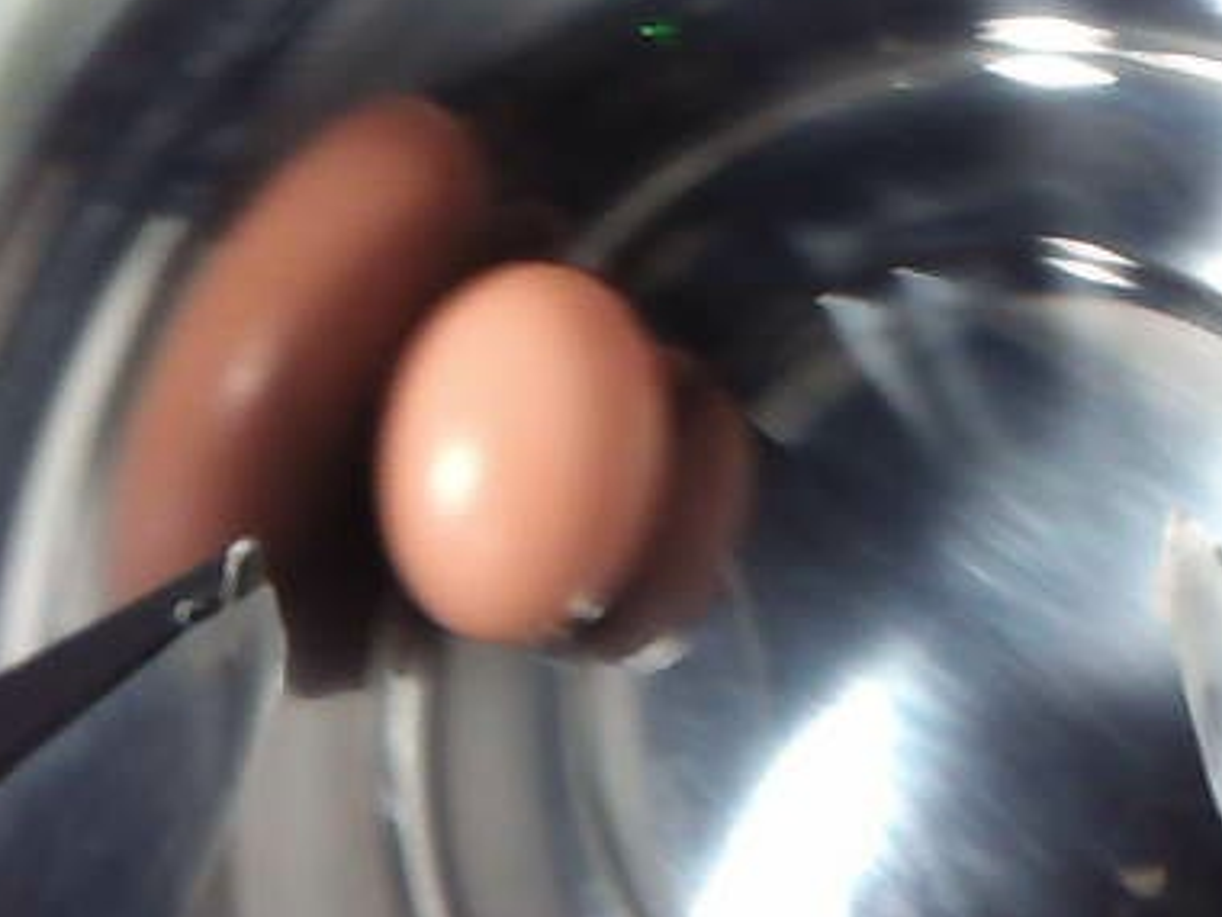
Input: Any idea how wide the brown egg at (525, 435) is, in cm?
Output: I'd put it at 4.4 centimetres.
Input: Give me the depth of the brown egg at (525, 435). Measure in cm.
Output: It's about 21.2 centimetres away.
